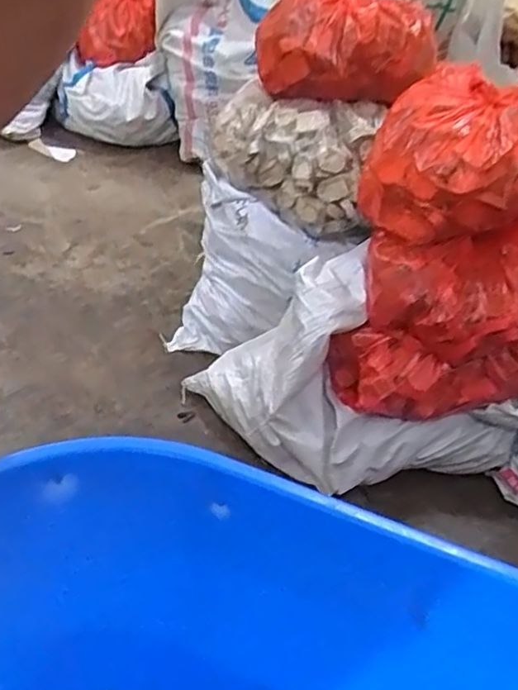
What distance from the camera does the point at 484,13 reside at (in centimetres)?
137.1

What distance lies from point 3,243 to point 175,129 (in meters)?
0.737

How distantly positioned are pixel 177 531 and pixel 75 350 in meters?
1.036

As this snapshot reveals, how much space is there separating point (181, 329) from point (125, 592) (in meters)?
1.055

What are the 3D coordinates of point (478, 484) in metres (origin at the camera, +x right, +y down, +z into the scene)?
(0.429, 0.277, 1.225)

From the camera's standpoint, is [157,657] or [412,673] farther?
[157,657]

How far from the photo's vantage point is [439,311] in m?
0.963

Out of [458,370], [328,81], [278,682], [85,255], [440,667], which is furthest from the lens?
[85,255]

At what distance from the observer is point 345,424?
3.510 ft

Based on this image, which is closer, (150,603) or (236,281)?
(150,603)

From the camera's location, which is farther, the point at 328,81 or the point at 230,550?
the point at 328,81

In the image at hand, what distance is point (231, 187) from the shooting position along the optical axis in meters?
1.218

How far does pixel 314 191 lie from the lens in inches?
44.35

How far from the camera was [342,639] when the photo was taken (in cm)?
32.2

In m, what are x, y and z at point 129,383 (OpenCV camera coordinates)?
(-0.268, 0.081, 1.256)

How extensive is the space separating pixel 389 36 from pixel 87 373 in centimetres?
80.4

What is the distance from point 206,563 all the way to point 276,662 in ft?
0.228

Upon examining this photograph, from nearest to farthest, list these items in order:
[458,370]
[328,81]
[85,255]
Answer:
[458,370], [328,81], [85,255]

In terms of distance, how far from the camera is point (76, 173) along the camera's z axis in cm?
190.9

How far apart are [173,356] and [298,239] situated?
37.8 cm

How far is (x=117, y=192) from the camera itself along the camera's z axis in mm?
1955

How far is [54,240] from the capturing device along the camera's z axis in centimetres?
165.8

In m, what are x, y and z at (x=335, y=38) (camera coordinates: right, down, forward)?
(0.119, -0.490, 1.087)
